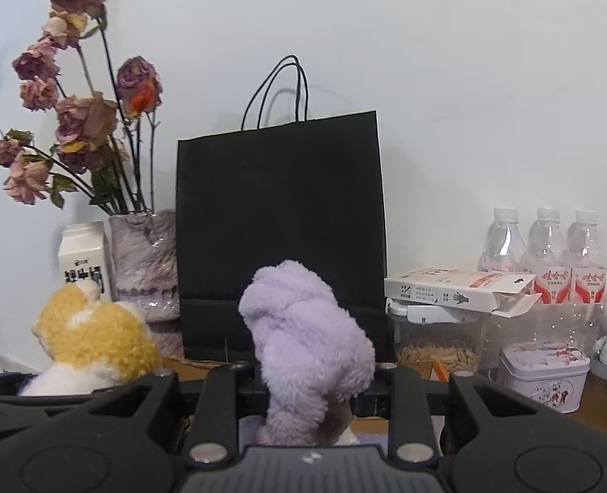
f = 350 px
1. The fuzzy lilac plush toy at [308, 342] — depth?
approx. 9.5 cm
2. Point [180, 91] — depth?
approx. 51.7 cm
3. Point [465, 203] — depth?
approx. 42.5 cm
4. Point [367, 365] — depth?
approx. 9.3 cm
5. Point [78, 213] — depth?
approx. 61.2 cm
